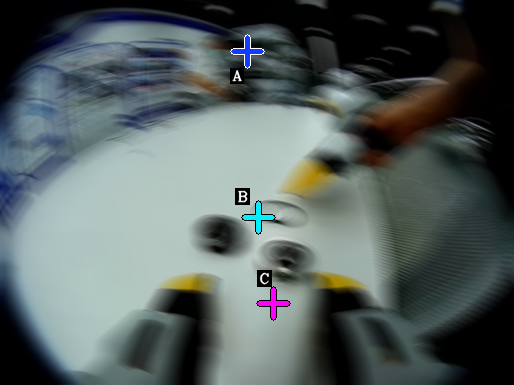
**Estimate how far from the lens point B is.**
Approx. 0.213 m

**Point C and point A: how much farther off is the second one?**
Approx. 2.478 m

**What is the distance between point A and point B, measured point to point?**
Approx. 3.917 m

